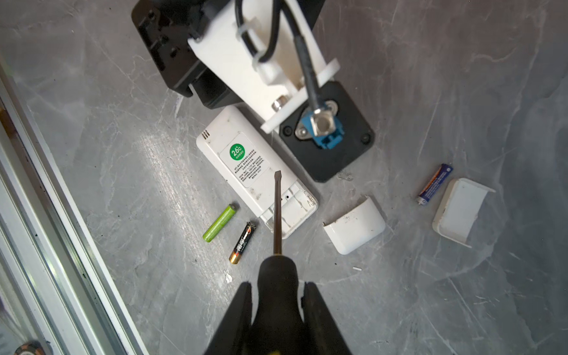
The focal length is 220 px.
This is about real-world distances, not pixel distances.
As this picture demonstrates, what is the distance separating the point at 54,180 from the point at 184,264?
0.576 feet

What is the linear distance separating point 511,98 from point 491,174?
0.230ft

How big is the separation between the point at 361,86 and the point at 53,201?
365 millimetres

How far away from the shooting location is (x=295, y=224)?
0.734 feet

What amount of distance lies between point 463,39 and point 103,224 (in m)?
0.411

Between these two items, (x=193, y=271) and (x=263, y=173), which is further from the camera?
(x=193, y=271)

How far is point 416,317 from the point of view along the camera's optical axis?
231 millimetres

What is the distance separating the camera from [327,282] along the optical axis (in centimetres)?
23.2

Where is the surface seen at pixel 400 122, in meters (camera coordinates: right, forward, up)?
(0.114, 0.217, 0.052)

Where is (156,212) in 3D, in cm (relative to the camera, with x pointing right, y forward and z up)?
(-13.9, 23.3, -3.5)

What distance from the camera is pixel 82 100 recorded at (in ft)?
0.744

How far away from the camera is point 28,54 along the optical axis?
22.5 centimetres

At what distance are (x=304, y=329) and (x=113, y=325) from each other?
293 millimetres

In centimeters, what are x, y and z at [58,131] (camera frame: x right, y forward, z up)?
(-25.0, 23.0, 4.8)

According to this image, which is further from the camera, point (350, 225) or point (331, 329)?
point (350, 225)

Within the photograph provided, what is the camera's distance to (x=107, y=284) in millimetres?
244

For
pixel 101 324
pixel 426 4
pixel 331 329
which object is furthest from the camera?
pixel 101 324

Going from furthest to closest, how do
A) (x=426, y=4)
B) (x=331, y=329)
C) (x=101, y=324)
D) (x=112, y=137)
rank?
(x=101, y=324)
(x=112, y=137)
(x=426, y=4)
(x=331, y=329)

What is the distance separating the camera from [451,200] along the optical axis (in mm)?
219

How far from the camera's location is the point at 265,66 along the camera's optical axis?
0.271ft

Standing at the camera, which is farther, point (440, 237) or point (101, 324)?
point (101, 324)

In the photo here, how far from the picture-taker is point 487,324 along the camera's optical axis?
0.230 meters

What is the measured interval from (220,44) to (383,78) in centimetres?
17.5
